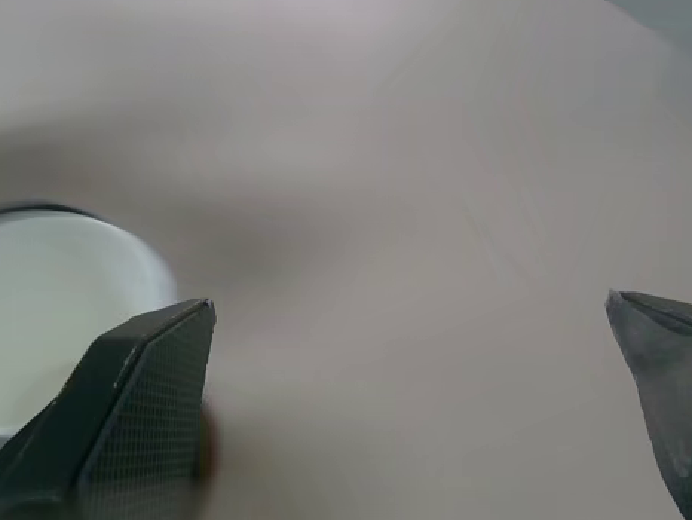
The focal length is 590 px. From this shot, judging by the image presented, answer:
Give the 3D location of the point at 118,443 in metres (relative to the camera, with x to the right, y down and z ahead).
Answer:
(-0.025, 0.020, 0.065)

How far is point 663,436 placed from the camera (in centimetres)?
8.3

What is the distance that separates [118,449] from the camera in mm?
65

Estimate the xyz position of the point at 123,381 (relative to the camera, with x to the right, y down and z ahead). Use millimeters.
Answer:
(-26, 14, 69)

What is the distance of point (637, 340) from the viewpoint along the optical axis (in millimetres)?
91

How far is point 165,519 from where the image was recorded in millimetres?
76

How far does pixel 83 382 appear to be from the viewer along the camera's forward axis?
0.069 metres

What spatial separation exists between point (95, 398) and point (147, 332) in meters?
0.014

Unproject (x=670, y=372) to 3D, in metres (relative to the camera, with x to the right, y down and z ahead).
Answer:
(0.046, 0.016, 0.082)

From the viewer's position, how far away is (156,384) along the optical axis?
75 mm

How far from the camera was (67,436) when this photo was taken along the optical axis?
62 mm

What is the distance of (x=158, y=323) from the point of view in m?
0.084

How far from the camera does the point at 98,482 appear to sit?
61mm
